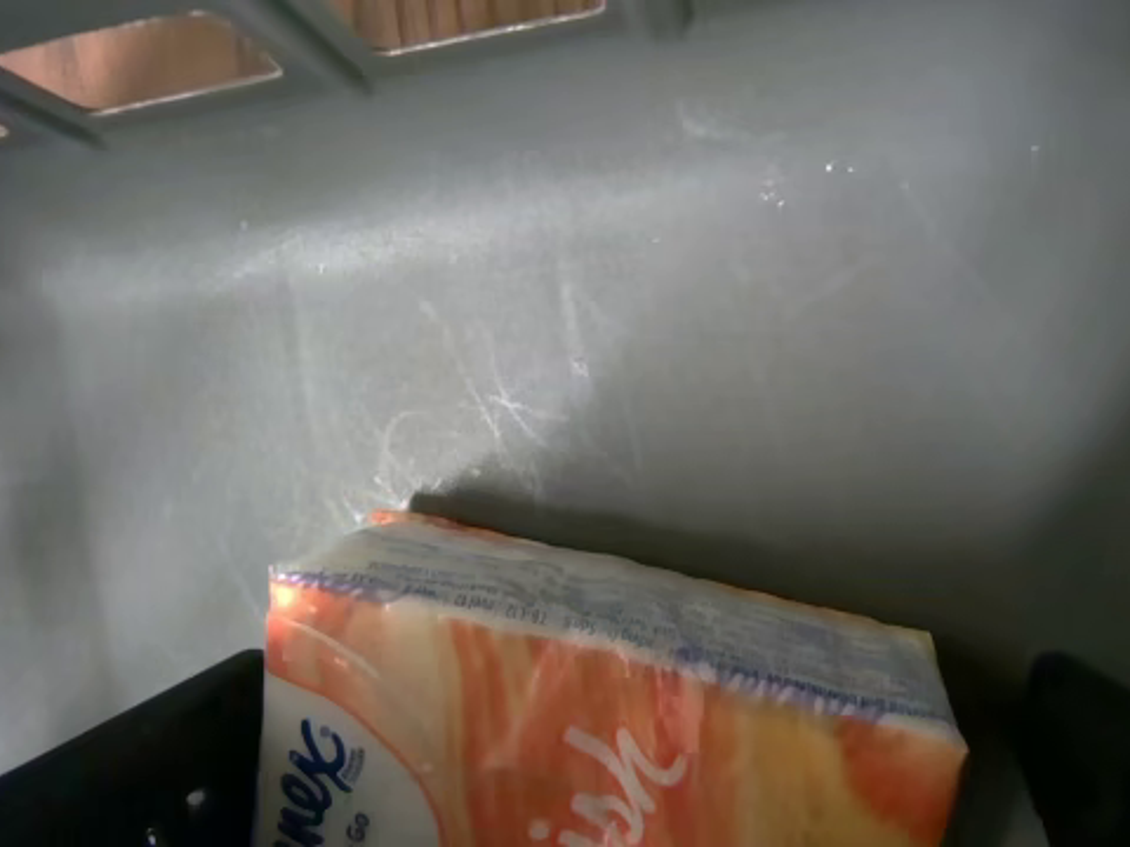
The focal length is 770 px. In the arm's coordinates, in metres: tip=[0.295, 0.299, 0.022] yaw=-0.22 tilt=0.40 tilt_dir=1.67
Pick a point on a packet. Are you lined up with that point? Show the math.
Packet: pixel (533, 695)
Going straight down, the gripper lands at: (643, 694)
Gap right in the picture ≈ -0.008 m
Gap up in the picture ≈ 0.008 m
Picture right, in the arm's axes = (cos(yaw), sin(yaw)) = (cos(-0.22), sin(-0.22)) = (0.976, -0.218)
Picture up, in the arm's axes = (-sin(yaw), cos(yaw)) = (0.218, 0.976)
Move = gap right × picture right + gap up × picture up = -0.008 × (0.976, -0.218) + 0.008 × (0.218, 0.976) = (-0.006, 0.010) m
Target = tip + move = (0.295, 0.299) + (-0.006, 0.010) = (0.289, 0.309) m
Distance to move = √((-0.006)² + 0.010²) = 0.012 m
Lined up (within 0.02 m)? 0.012 < 0.02, so yes
